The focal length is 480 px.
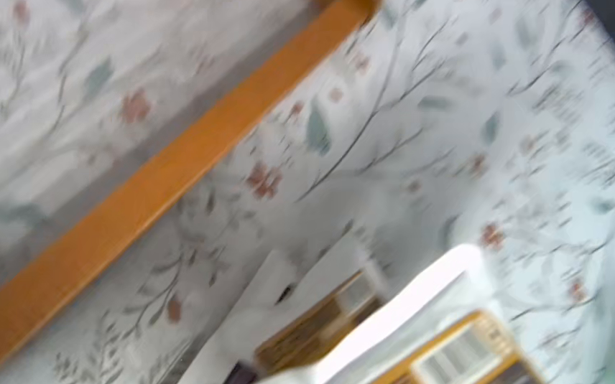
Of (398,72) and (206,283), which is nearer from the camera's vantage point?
(206,283)

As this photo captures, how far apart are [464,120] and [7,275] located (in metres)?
0.297

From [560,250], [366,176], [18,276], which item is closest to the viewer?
[18,276]

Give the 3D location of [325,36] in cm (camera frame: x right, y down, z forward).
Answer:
(0.7, -8.1, 27.4)

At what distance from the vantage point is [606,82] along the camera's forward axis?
46.4 cm

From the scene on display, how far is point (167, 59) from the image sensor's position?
242mm

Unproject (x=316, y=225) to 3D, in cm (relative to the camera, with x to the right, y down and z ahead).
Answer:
(0.2, 1.7, 26.8)

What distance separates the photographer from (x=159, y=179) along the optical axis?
0.664 feet

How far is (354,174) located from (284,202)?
52mm

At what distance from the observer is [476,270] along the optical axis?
0.150 metres

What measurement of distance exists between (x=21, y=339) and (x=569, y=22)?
47.7cm

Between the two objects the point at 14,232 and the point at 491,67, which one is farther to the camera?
the point at 491,67

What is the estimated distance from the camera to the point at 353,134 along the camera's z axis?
299mm

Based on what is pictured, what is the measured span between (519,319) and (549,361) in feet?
0.102

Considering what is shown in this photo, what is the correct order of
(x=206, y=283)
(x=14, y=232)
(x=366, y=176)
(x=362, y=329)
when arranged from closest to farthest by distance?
(x=362, y=329) < (x=14, y=232) < (x=206, y=283) < (x=366, y=176)

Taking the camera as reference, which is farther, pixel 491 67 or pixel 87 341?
pixel 491 67

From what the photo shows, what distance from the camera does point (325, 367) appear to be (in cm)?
13.3

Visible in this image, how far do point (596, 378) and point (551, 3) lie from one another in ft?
0.922

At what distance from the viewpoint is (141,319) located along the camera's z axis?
205mm

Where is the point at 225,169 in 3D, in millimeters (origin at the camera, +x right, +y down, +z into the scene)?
(-44, -11, 247)

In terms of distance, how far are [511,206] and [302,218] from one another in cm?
16.5

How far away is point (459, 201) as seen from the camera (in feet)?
1.090

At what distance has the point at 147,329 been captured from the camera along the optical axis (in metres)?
0.205
